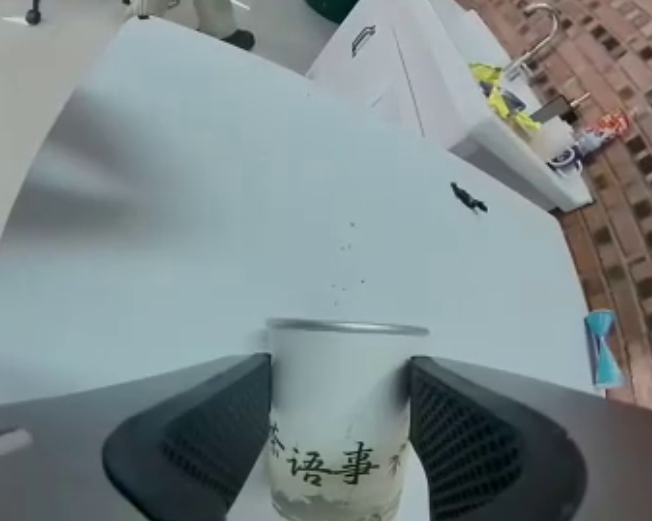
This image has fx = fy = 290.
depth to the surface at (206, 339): 13.5 centimetres
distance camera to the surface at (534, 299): 34.1 centimetres
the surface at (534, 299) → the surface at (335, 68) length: 103.7 centimetres
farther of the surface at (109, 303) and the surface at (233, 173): the surface at (233, 173)
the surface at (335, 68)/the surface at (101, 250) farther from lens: the surface at (335, 68)
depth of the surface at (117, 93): 13.9 centimetres
